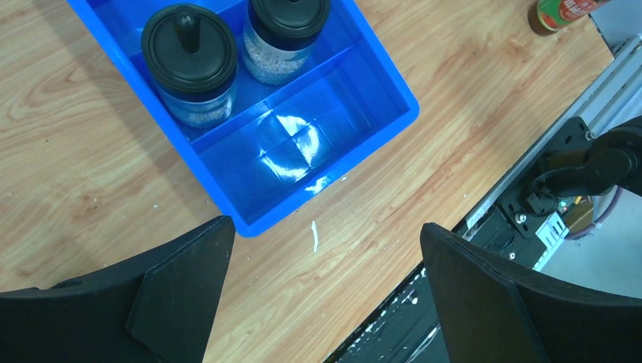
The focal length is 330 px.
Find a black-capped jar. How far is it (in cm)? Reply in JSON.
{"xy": [188, 44], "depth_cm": 20.5}
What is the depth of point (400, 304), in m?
0.381
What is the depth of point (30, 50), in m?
0.290
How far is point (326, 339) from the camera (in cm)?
35.2
